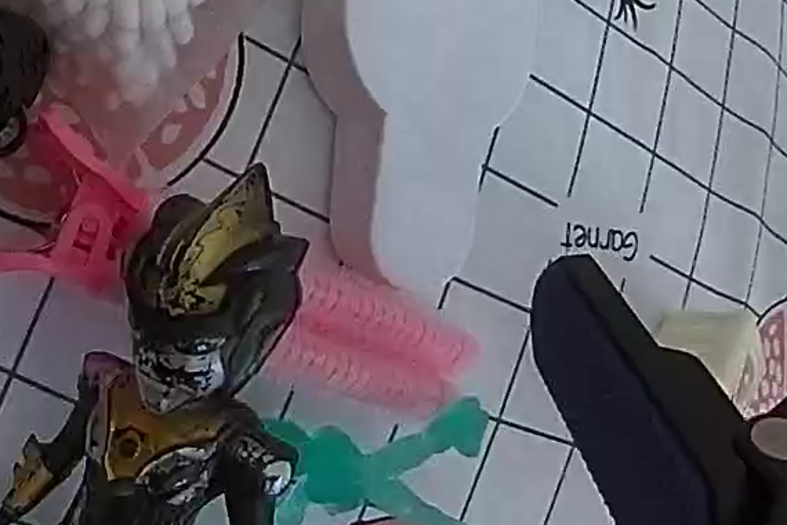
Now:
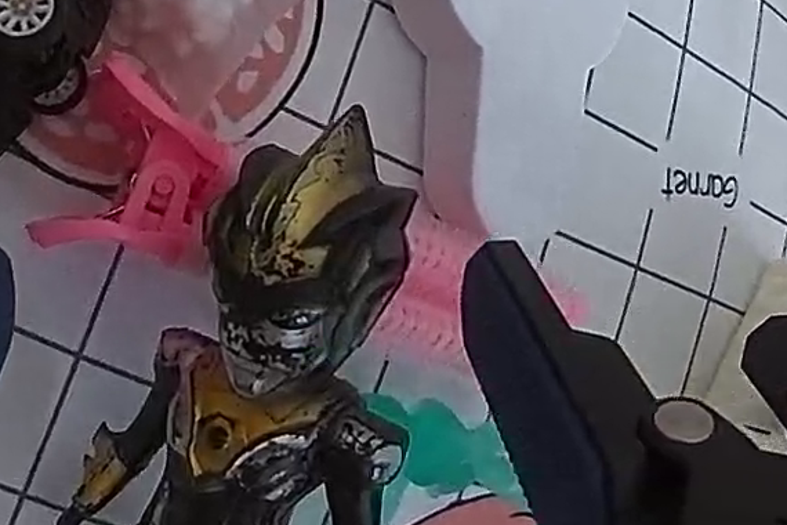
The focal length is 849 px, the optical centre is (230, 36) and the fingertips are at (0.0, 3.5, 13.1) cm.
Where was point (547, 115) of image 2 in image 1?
[448, 171]
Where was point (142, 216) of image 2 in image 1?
[70, 252]
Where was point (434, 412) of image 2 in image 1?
[332, 437]
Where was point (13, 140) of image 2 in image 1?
out of view
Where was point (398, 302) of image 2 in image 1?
[295, 336]
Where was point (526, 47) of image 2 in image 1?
[431, 109]
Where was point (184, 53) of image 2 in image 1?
[113, 108]
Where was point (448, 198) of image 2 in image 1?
[350, 245]
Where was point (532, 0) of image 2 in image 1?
[438, 66]
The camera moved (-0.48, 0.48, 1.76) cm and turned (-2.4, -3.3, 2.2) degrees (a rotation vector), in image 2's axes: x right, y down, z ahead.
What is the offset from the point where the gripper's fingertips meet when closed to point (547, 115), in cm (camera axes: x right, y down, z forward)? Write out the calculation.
In image 1: (448, 171)
Lens distortion: too large to triangulate
Estimated depth: about 15.7 cm
Right of the camera: about 6.2 cm
Down from the camera: about 1.5 cm
Offset = (right, down, depth) - fingertips = (6.2, 1.5, 15.7) - (0.0, 3.5, 13.1) = (6.2, -2.0, 2.6) cm
If I closed now, would that point be between the fingertips? no
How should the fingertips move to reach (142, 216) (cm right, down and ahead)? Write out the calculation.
In image 1: (70, 252)
Lens distortion: too large to triangulate
Estimated depth: about 13.2 cm
Right of the camera = (x - centre x) * depth / focal length = (142 - 230) * 13.2 / 849 = -1.4 cm
Down from the camera = (y - centre y) * depth / focal length = (216 - 36) * 13.2 / 849 = 2.8 cm
Offset = (right, down, depth) - fingertips = (-1.4, 2.8, 13.2) - (0.0, 3.5, 13.1) = (-1.4, -0.7, 0.1) cm
If I closed now, would that point be between the fingertips? yes
